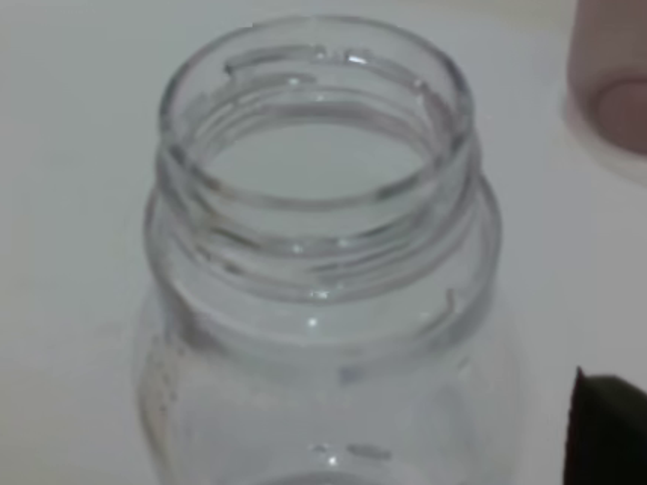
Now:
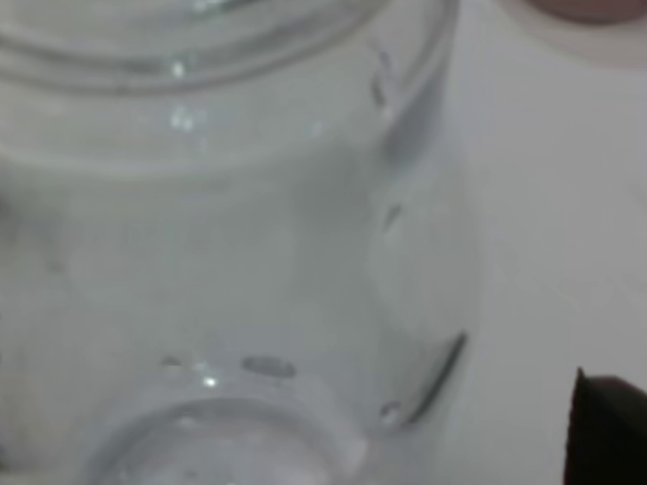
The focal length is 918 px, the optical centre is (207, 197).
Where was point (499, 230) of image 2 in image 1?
[560, 343]
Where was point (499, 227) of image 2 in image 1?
[560, 340]
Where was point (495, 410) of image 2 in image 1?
out of view
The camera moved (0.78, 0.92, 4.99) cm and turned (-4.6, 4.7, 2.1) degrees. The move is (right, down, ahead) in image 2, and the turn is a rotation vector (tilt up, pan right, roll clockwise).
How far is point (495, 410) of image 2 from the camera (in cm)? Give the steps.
Match in image 1: out of view, so can't triangulate
Depth ≈ 22.4 cm
